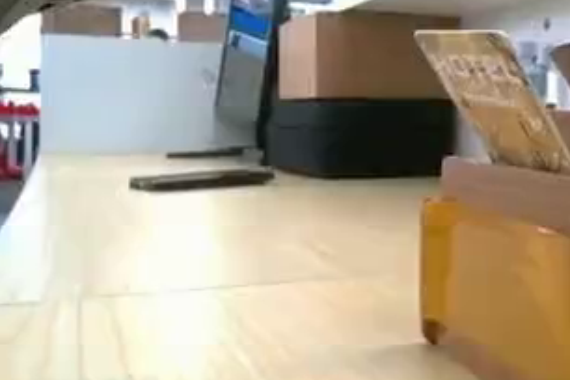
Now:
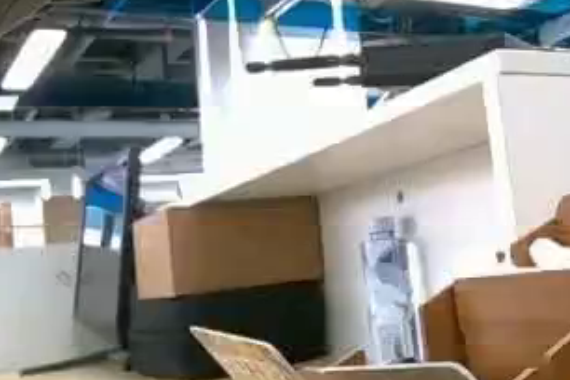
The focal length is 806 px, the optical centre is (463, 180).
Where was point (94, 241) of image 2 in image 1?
[237, 43]
